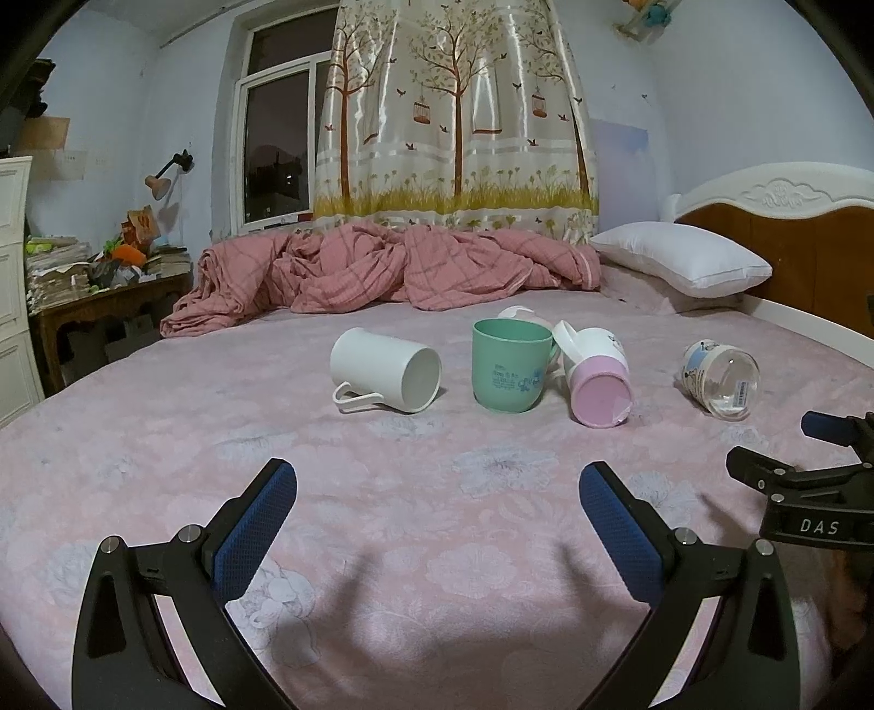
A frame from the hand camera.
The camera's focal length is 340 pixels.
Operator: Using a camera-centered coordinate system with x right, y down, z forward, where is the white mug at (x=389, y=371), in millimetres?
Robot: -46, 6, 338
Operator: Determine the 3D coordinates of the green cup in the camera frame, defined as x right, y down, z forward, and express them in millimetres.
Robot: 79, -14, 329
